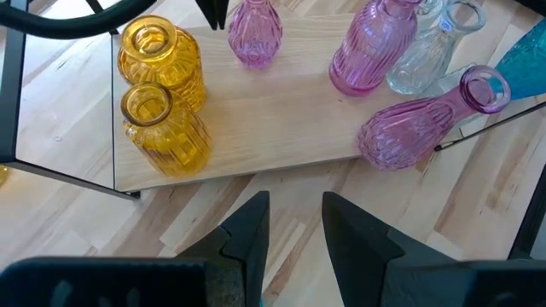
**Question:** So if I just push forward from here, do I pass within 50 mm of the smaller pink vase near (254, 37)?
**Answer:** no

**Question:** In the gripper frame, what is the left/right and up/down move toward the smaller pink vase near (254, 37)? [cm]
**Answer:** left 3.2 cm, then up 7.4 cm

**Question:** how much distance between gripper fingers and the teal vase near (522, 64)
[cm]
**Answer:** 41.6 cm

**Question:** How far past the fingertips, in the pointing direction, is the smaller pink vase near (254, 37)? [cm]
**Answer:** 21.2 cm

